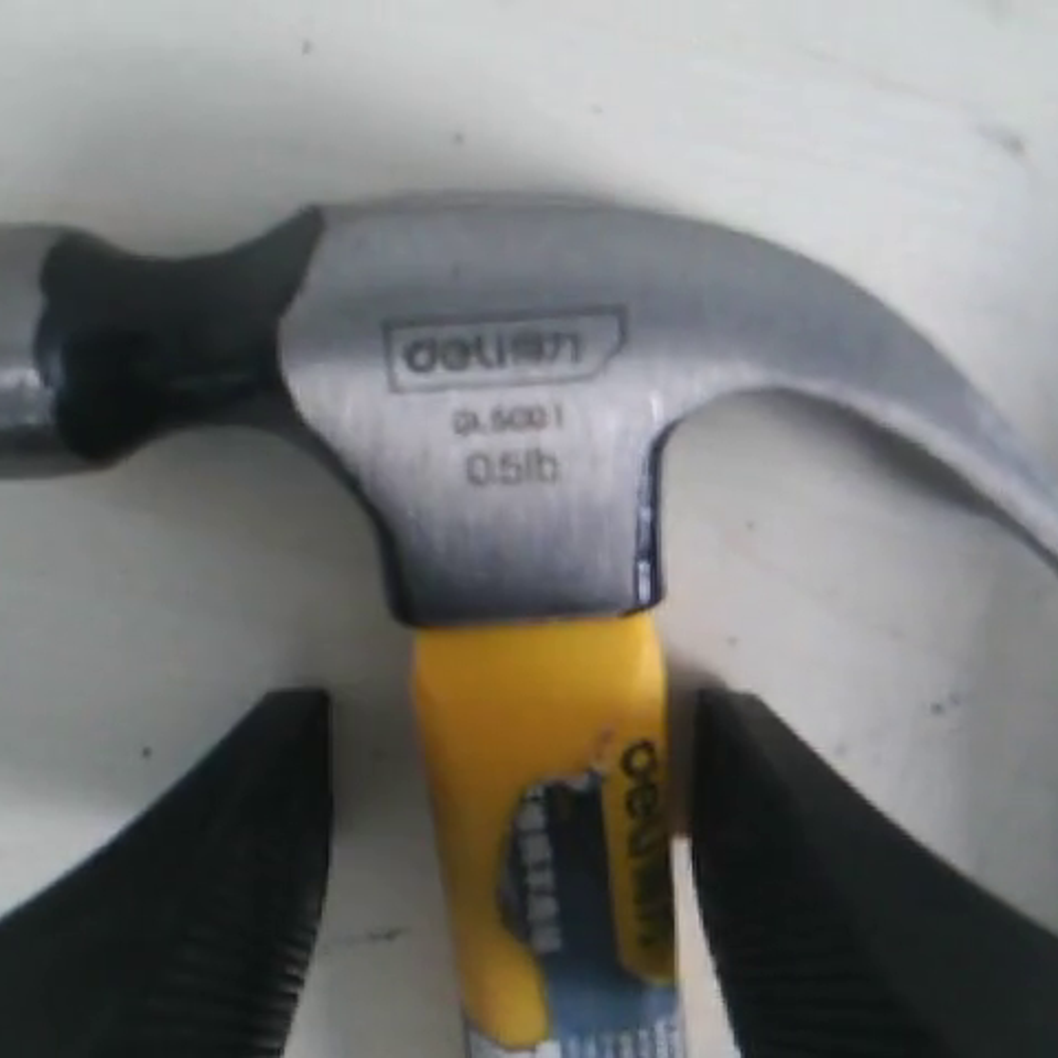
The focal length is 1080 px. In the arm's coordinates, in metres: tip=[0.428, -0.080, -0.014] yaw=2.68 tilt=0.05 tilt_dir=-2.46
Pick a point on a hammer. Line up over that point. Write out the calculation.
Hammer: pixel (492, 362)
Where the gripper would land: (524, 769)
Gap right in the picture ≈ -0.004 m
Gap up in the picture ≈ 0.048 m
Picture right, in the arm's axes = (cos(yaw), sin(yaw)) = (cos(2.68), sin(2.68)) = (-0.895, 0.445)
Picture up, in the arm's axes = (-sin(yaw), cos(yaw)) = (-0.445, -0.895)
Move = gap right · picture right + gap up · picture up = -0.004 · (-0.895, 0.445) + 0.048 · (-0.445, -0.895) = (-0.018, -0.045) m
Target = tip + move = (0.428, -0.080) + (-0.018, -0.045) = (0.410, -0.125) m
Length of the move = √((-0.018)² + (-0.045)²) = 0.048 m
Lined up before the move (within 0.02 m)? 0.048 ≥ 0.02, so no
